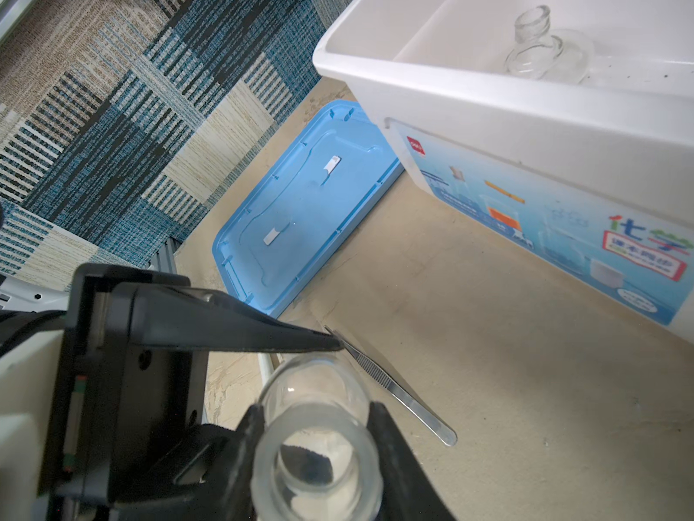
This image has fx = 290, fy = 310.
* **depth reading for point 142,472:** 4.0 inches.
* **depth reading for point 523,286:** 9.8 inches.
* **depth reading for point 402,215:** 13.5 inches.
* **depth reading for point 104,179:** 21.4 inches.
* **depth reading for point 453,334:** 10.2 inches.
